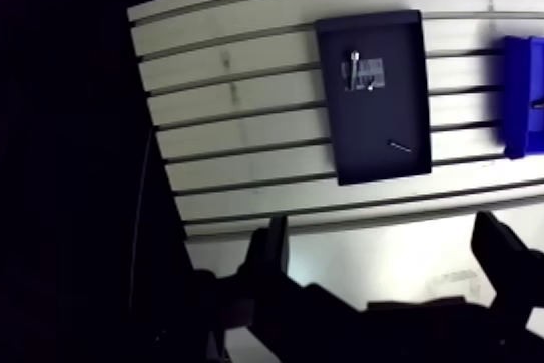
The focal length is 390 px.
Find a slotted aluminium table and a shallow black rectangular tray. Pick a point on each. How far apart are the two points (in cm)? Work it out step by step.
Slotted aluminium table: at (243, 116), depth ~ 49.6 cm
Shallow black rectangular tray: at (378, 112), depth ~ 48.1 cm
Offset in the image plane ~ 17.3 cm
Depth offset = 49.6 - 48.1 = 1.5 cm
Total distance = sqrt(offset in the image plane**2 + depth offset**2) = sqrt(17.3**2 + 1.5**2) = 17.4 cm
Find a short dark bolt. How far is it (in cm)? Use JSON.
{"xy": [543, 104], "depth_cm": 46.0}
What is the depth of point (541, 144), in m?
0.470
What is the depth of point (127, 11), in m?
0.440
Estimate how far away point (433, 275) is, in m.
0.577
